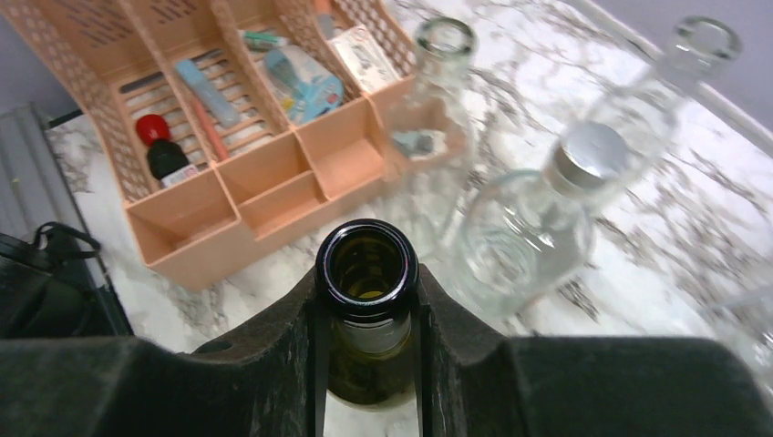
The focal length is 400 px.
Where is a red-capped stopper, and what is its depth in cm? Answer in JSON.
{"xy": [151, 127], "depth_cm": 43.5}
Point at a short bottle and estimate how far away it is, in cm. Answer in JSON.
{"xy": [524, 238], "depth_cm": 26.3}
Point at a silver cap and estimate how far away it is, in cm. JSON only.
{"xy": [592, 150], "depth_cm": 19.4}
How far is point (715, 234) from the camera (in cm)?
43.2
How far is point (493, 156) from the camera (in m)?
0.469
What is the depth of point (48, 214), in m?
0.429
